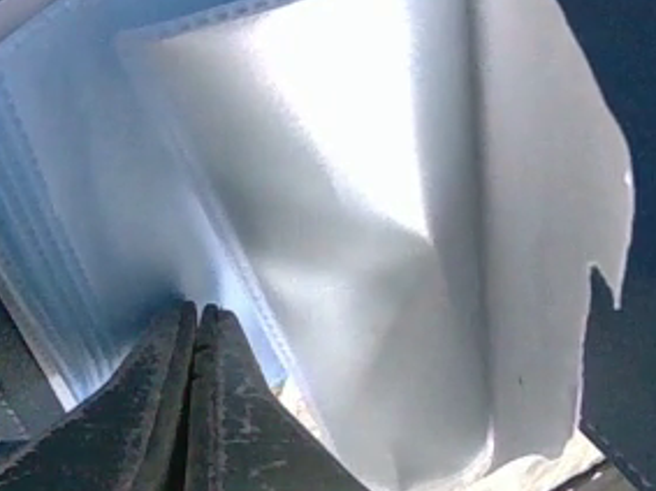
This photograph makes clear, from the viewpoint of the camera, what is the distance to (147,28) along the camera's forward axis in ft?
0.354

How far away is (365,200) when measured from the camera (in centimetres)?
13.1

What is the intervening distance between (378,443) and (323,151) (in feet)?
0.170

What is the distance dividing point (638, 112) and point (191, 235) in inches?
2.25

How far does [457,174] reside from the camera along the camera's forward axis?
0.441 feet

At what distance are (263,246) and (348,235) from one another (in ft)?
0.039

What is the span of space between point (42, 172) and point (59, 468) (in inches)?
1.50

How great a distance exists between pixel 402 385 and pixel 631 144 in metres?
0.050

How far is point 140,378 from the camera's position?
4.31 inches

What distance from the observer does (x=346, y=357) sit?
148 mm

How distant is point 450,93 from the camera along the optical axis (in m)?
0.129

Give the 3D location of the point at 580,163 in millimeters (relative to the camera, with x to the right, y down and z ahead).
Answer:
(30, -10, 124)

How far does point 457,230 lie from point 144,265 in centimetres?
4.3

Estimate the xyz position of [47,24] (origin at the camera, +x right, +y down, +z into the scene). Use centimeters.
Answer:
(-2.9, -2.3, 9.9)

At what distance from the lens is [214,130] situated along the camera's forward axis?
0.120 metres

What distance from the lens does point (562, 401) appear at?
0.145 metres

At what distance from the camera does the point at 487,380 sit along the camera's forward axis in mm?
154

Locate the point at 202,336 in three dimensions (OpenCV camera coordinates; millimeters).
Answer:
(-16, 11, 125)
